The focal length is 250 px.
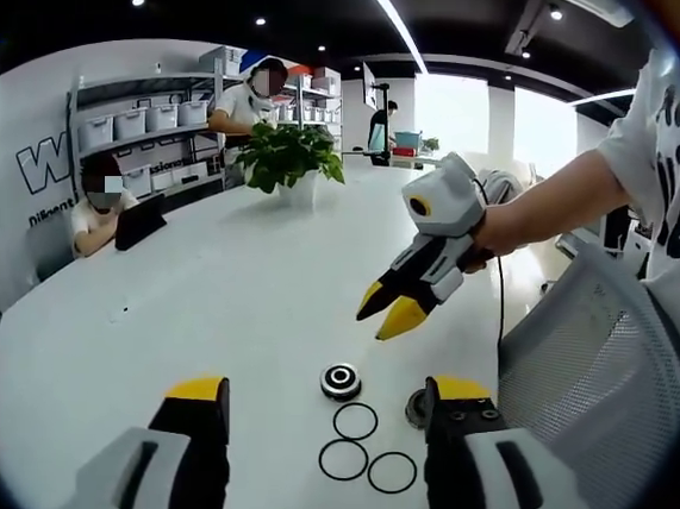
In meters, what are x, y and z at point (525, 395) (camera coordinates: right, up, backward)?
(0.220, -0.162, -0.200)

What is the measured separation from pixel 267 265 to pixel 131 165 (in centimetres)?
250.8

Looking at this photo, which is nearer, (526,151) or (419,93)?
(526,151)

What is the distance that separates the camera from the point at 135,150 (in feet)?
5.733

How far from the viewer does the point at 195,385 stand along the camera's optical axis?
0.086 m

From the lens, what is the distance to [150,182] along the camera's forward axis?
1.799 m

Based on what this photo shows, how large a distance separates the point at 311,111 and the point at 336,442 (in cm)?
413.3

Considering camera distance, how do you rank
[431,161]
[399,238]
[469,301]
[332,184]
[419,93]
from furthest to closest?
[419,93] → [431,161] → [332,184] → [399,238] → [469,301]

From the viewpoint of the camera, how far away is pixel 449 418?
0.066 meters

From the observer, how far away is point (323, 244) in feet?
1.888

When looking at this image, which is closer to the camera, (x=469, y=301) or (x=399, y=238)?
(x=469, y=301)

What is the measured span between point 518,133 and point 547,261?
3502 millimetres

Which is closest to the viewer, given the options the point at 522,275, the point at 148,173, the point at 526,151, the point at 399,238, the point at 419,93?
the point at 399,238

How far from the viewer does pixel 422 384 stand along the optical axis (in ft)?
0.799

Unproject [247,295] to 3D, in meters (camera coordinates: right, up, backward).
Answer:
(-0.156, -0.068, -0.399)

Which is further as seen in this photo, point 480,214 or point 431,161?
point 431,161

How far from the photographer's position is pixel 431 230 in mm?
265

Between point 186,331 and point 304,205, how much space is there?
622 millimetres

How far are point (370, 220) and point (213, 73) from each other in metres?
2.465

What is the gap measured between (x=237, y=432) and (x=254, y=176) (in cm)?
75.2

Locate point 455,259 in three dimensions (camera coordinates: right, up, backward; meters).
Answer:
(0.110, -0.004, -0.224)

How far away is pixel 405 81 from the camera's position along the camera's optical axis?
4486 millimetres

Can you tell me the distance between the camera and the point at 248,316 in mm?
351
